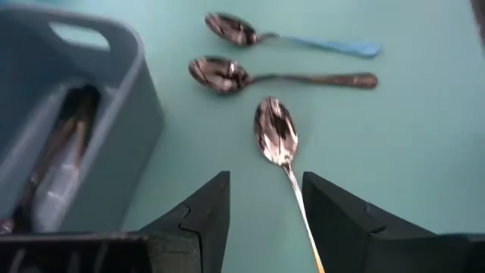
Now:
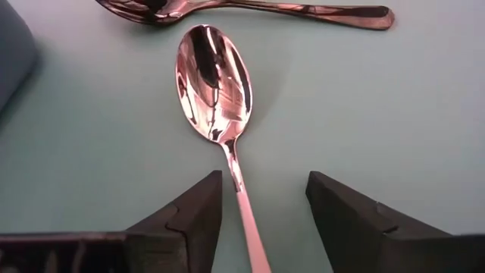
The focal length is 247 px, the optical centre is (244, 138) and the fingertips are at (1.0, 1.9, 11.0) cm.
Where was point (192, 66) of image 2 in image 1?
[264, 122]
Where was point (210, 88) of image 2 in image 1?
[276, 137]
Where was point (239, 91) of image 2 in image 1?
[292, 136]
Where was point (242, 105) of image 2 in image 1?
[293, 143]
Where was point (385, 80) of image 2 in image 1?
[374, 119]
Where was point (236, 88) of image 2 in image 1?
[291, 135]
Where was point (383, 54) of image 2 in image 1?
[373, 103]
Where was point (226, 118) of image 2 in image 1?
[285, 151]
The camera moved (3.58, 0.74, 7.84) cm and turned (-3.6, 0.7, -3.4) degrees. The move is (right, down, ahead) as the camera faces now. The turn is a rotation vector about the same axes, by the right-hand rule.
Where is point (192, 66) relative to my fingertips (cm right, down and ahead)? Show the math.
In image 1: (264, 122)
Lens distortion: small
With the camera's turn undone = (264, 122) rotated by (3.6, -0.7, 3.4) degrees = (262, 107)
Parallax in x = 262 - 192 = 70 px
Pixels from centre = 262 - 244 = 18 px
Depth = (focal length × move right - pixels from centre × move ahead) / parallax = (247 × 3.58 - 18 × 7.84) / 70 = (884.26 - 141.12) / 70 = 743.14 / 70 = 10.6 cm
Right of the camera = (x - centre x) × depth / focal length = (192 - 244) × 10.6 / 247 = -2.2 cm
Down from the camera = (y - centre y) × depth / focal length = (66 - 138) × 10.6 / 247 = -3.1 cm
From the fingertips = (right, down, depth) - fingertips = (-2.2, -3.1, 10.6) - (1.0, 1.9, 11.0) = (-3.2, -5.0, -0.4) cm
Would the fingertips close on that exact spot? no
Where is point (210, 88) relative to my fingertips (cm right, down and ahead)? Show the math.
In image 1: (276, 137)
Lens distortion: small
With the camera's turn undone = (276, 137) rotated by (3.6, -0.7, 3.4) degrees = (273, 123)
Parallax in x = 273 - 210 = 63 px
Pixels from centre = 273 - 244 = 29 px
Depth = (focal length × move right - pixels from centre × move ahead) / parallax = (247 × 3.58 - 29 × 7.84) / 63 = (884.26 - 227.36) / 63 = 656.9 / 63 = 10.4 cm
Right of the camera = (x - centre x) × depth / focal length = (210 - 244) × 10.4 / 247 = -1.4 cm
Down from the camera = (y - centre y) × depth / focal length = (88 - 138) × 10.4 / 247 = -2.1 cm
From the fingertips = (right, down, depth) - fingertips = (-1.4, -2.1, 10.4) - (1.0, 1.9, 11.0) = (-2.4, -4.0, -0.6) cm
Would the fingertips close on that exact spot? no
